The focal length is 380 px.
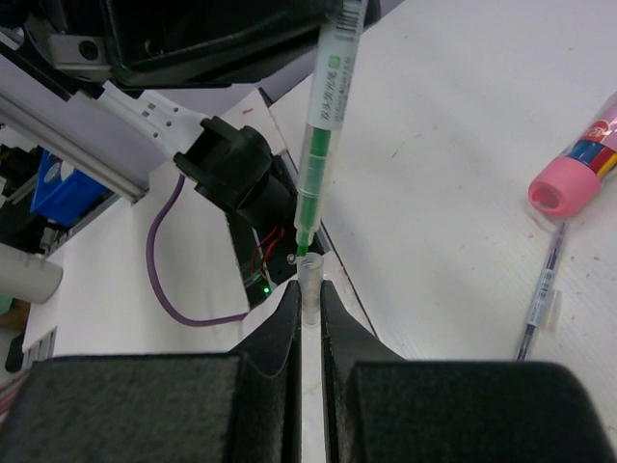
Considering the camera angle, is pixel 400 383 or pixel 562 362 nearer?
pixel 400 383

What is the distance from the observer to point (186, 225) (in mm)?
593

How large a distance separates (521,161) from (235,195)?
285 millimetres

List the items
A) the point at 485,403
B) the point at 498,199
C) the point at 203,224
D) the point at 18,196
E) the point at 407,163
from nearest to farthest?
the point at 485,403 < the point at 498,199 < the point at 407,163 < the point at 203,224 < the point at 18,196

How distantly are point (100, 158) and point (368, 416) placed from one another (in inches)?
29.56

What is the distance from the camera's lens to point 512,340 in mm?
299

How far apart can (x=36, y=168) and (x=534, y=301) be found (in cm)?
143.3

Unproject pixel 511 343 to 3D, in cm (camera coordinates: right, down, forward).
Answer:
(15.5, 8.4, 29.8)

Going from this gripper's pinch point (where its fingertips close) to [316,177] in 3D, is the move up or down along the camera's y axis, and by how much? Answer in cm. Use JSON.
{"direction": "up", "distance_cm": 3.5}

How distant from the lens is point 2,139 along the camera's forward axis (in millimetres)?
1156

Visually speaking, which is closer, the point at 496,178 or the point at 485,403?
the point at 485,403

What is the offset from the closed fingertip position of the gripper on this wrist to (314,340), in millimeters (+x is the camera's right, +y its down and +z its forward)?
(0, 87, 234)

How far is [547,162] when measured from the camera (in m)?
0.35

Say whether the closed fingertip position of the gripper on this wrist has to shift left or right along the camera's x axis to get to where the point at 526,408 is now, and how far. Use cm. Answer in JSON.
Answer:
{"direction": "right", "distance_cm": 1.9}

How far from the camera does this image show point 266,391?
1.67 inches

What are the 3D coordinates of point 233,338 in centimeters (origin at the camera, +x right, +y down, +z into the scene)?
(-9.6, 11.7, 44.1)

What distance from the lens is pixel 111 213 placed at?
743 mm

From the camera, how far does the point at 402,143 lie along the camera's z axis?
0.45 m

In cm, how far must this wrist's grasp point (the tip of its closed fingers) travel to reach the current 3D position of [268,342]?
6.2

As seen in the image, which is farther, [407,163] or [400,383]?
[407,163]

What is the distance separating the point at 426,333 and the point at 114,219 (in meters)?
0.64

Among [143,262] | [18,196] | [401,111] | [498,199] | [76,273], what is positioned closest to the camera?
[498,199]

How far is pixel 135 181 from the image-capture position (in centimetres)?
71.1

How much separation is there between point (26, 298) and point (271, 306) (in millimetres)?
554

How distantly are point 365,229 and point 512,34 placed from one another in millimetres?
293

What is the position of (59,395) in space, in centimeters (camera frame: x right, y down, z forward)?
(-2.2, 1.4, 3.2)

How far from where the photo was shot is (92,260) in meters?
0.70
